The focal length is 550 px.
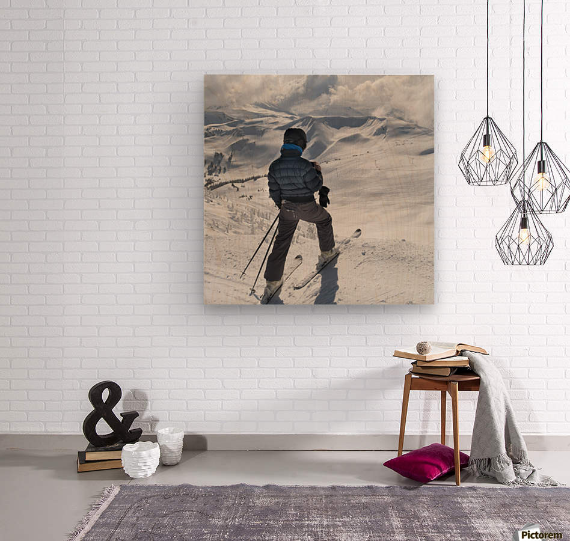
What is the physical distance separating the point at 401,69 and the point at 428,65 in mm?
168

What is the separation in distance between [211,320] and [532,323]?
1.99m

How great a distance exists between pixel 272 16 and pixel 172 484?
109 inches

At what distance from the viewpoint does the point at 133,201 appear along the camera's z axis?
3404 millimetres

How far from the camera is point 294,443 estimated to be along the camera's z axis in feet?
11.1

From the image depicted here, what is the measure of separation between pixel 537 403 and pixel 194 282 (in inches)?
88.5

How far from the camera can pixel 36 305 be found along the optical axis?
3420 millimetres

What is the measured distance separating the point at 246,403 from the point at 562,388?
195 cm

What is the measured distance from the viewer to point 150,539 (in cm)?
228

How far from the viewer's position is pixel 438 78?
3.38 m

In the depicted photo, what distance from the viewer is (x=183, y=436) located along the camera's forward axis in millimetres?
3166

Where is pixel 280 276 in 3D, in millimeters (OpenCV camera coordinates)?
(-27, 38, 3346)

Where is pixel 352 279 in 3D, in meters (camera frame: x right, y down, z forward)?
(0.41, 0.06, 3.34)

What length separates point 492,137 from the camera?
3379mm

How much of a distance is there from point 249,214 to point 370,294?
2.90 ft

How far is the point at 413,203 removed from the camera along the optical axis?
3.34 metres

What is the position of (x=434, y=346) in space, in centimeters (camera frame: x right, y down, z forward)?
(87, 44, 320)

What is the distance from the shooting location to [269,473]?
2.98 meters
